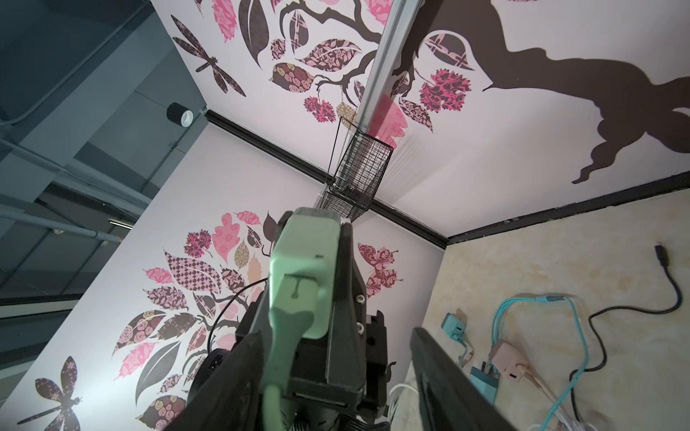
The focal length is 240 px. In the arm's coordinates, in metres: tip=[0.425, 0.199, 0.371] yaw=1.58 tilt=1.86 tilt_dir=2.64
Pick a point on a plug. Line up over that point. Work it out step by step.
Plug: at (306, 268)
Spot straight below the gripper: (332, 342)
Gap right in the picture ≈ 0.018 m, ignoring height (the point only appears left of the landing spot because of the viewpoint)
Gap up in the picture ≈ -0.005 m, ignoring height (the point only appears above the landing spot because of the viewpoint)
Picture right, in the arm's axes = (cos(yaw), sin(yaw)) = (cos(1.58), sin(1.58)) = (-0.009, 1.000)
Picture up, in the arm's axes = (-sin(yaw), cos(yaw)) = (-1.000, -0.009)
Move = gap right × picture right + gap up × picture up = 0.018 × (-0.009, 1.000) + (-0.005) × (-1.000, -0.009) = (0.005, 0.018) m
Goal = tip + move = (0.425, 0.199) + (0.005, 0.018) = (0.430, 0.217) m
Length of the move = √(0.005² + 0.018²) = 0.019 m
Lined up before the move (within 0.02 m)? 0.019 < 0.02, so yes
